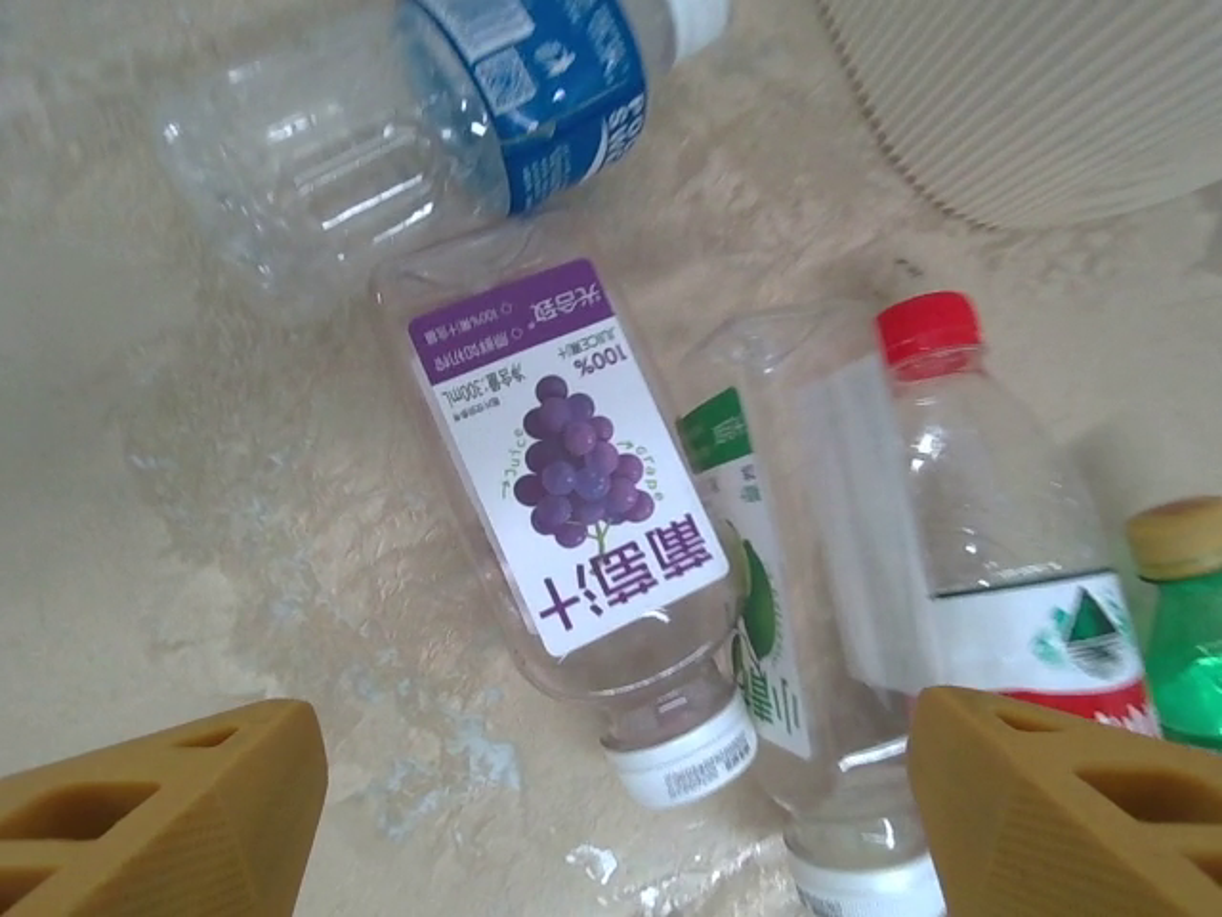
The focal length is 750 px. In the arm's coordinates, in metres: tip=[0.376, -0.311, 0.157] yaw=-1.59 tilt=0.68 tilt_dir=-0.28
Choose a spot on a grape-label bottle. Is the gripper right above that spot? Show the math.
Grape-label bottle: at (573, 507)
Where the gripper would land: (532, 664)
Error right in the image ≈ 0.009 m
Error up in the image ≈ 0.039 m
Image right, in the arm's axes = (cos(yaw), sin(yaw)) = (cos(-1.59), sin(-1.59)) = (-0.019, -1.000)
Image up, in the arm's axes = (-sin(yaw), cos(yaw)) = (1.000, -0.019)
Move = error right × image right + error up × image up = 0.009 × (-0.019, -1.000) + 0.039 × (1.000, -0.019) = (0.039, -0.010) m
New position = tip + move = (0.376, -0.311) + (0.039, -0.010) = (0.415, -0.321) m
Length of the move = √(0.039² + (-0.010)²) = 0.040 m
Lined up (within 0.02 m)? 0.040 ≥ 0.02, so no
